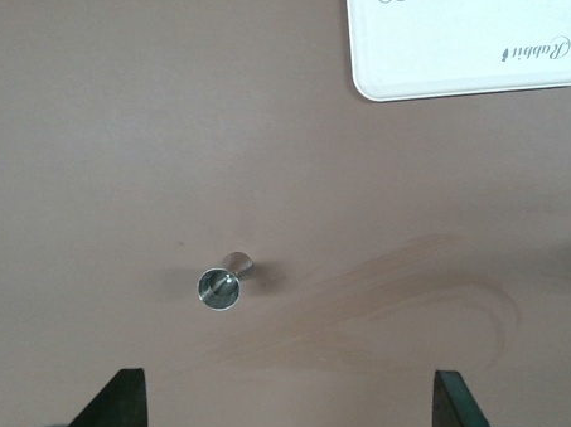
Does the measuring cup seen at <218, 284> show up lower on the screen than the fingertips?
no
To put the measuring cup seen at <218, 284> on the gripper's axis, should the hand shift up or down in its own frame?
down
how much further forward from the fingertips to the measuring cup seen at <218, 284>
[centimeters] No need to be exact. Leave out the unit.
38
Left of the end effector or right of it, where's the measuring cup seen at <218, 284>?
left
